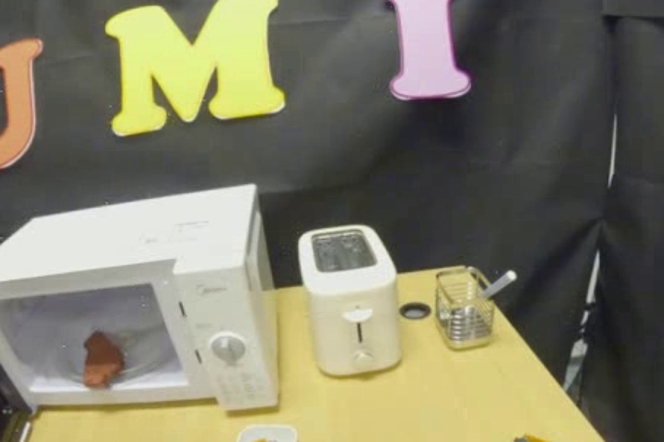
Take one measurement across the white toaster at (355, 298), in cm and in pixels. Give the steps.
Actual size: about 12.0 cm
Edges: (309, 306), (396, 292)
Size in the image = sqrt((396 - 309)^2 + (306 - 292)^2) = 88 px
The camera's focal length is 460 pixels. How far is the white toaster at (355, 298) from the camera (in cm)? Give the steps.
Distance = focal length * actual size / size in the image = 460 * 12.0 / 88 = 62.7 cm
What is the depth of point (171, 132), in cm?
85.3
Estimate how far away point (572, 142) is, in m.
0.972
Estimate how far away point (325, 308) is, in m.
0.623
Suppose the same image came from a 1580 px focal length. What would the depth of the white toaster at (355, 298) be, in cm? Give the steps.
Distance = focal length * actual size / size in the image = 1580 * 12.0 / 88 = 215.5 cm
